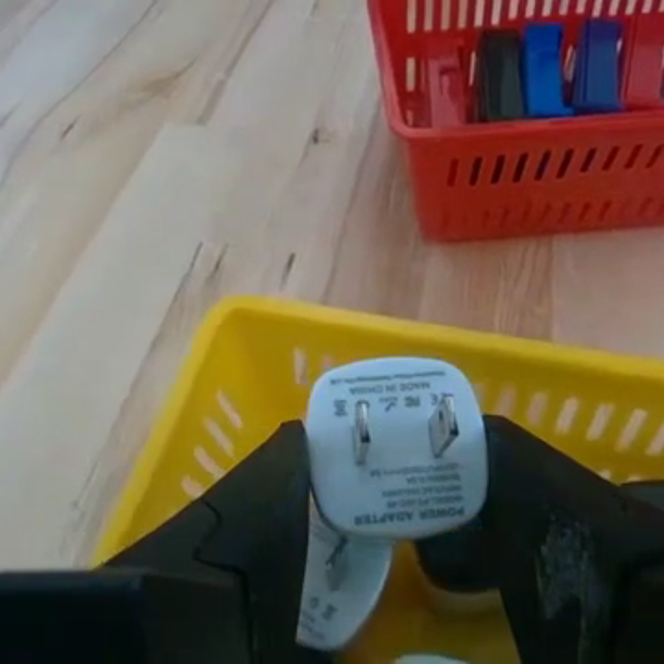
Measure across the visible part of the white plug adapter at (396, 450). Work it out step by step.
Physical span ≈ 3.0 cm
Edges: (386, 357), (407, 539)
Apparent span = √((407 − 386)² + (539 − 357)²) = 183 px
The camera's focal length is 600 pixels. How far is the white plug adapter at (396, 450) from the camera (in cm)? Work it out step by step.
Depth = focal length × physical span ÷ apparent span = 600 × 3.0 ÷ 183 = 9.8 cm
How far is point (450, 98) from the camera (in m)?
0.21
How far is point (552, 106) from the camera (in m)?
0.21
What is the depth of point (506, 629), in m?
0.14
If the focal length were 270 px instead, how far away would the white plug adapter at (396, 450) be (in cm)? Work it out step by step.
Depth = focal length × physical span ÷ apparent span = 270 × 3.0 ÷ 183 = 4.4 cm
